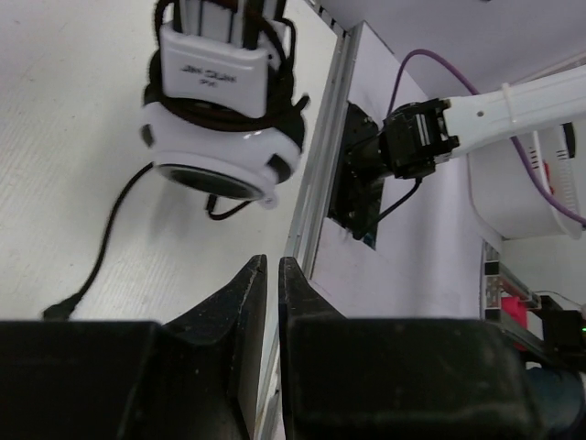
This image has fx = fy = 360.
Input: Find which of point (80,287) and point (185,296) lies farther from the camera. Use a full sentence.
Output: Between point (80,287) and point (185,296), the more distant from the lens is point (185,296).
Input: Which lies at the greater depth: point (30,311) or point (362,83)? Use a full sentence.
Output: Of the pair point (30,311) and point (362,83), the one farther out is point (362,83).
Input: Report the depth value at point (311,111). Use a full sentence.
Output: The photo places point (311,111) at a depth of 504 mm.
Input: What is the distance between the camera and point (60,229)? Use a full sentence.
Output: The distance from the camera to point (60,229) is 277 mm.
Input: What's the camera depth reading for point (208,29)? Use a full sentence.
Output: The camera is separated from point (208,29) by 145 mm.
